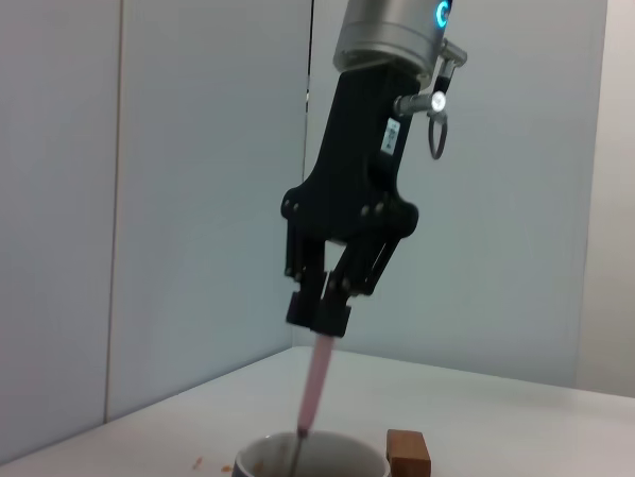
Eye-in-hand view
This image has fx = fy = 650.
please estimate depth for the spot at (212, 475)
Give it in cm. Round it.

Maybe 51 cm.

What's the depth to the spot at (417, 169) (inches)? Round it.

Estimated at 37 in.

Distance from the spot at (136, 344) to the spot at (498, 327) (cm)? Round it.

I'd say 51 cm.

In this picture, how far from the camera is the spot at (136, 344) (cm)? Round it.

65 cm, roughly.

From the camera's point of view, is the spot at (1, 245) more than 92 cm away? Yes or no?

No

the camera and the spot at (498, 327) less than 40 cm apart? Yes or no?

No

